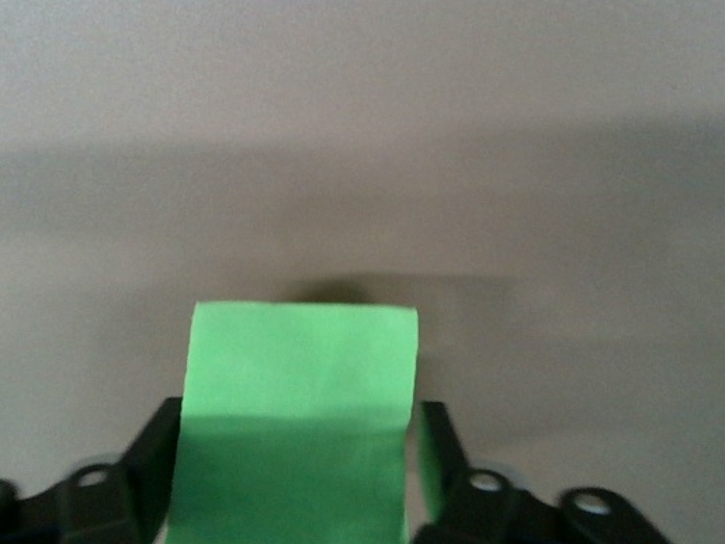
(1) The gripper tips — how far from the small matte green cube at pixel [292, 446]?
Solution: The fingertips are 3.4 cm from the small matte green cube at pixel [292, 446].
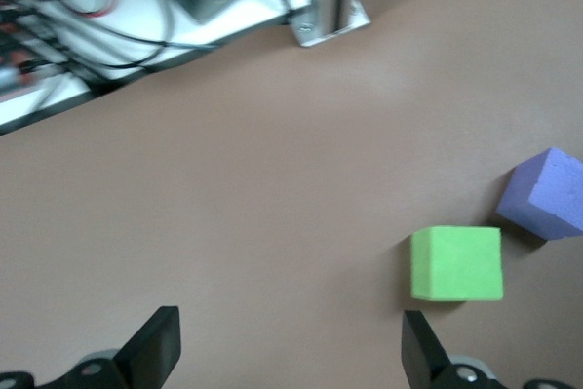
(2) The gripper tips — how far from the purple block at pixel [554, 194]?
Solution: The fingertips are 28.2 cm from the purple block at pixel [554, 194].
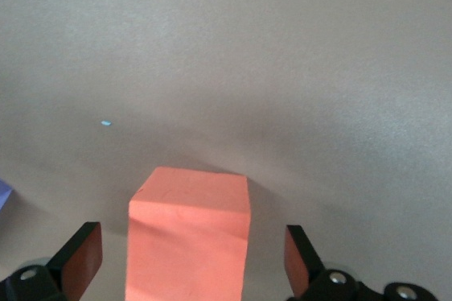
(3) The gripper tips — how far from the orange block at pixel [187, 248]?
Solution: The fingertips are 0.5 cm from the orange block at pixel [187, 248].
